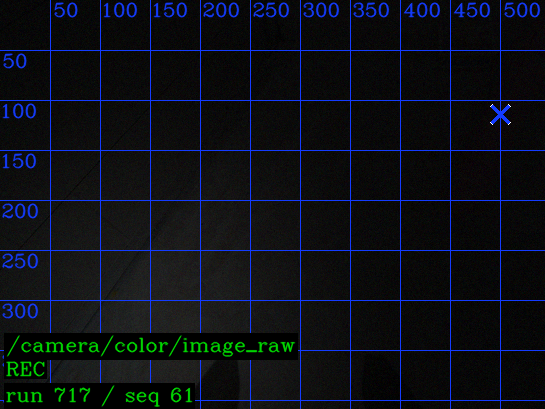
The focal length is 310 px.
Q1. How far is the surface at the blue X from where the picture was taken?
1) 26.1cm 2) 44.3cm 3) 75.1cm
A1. 1)

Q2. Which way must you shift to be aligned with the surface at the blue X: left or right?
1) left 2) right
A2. 2)

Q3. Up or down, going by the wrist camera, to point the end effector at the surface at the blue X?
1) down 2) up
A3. 2)

